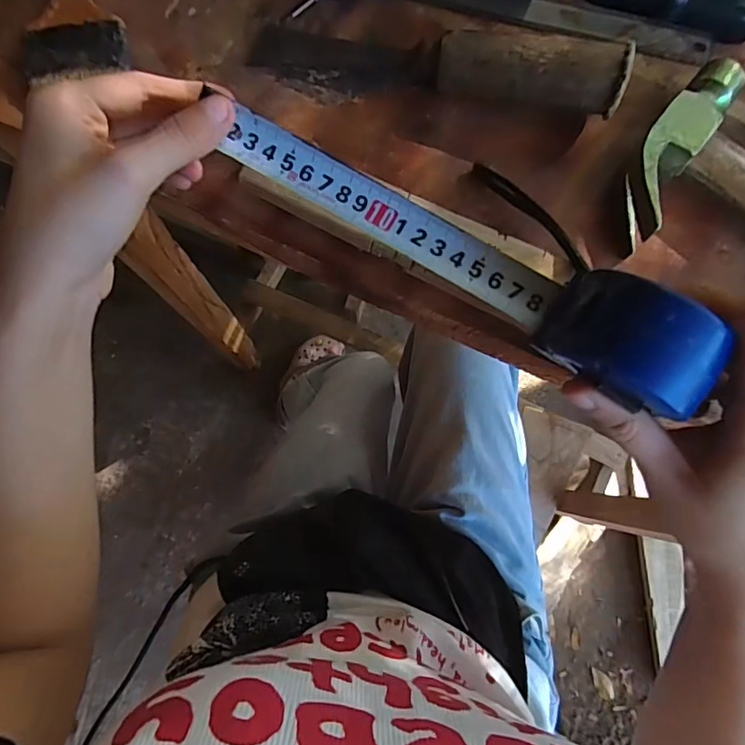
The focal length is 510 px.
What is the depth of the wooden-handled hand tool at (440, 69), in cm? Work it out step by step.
Opposite edges: (254, 47), (628, 79)
True span across the line of sight ≈ 21.7 cm
Apparent span = sqrt((628 - 254)^2 + (79 - 47)^2) = 375 px
Distance from the camera = focal length * true span / apparent span = 510 * 21.7 / 375 = 29.5 cm
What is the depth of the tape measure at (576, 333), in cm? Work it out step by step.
Opposite edges: (227, 136), (716, 382)
True span across the line of sight ≈ 23.7 cm
Apparent span = sqrt((716 - 227)^2 + (382 - 136)^2) = 547 px
Distance from the camera = focal length * true span / apparent span = 510 * 23.7 / 547 = 22.1 cm
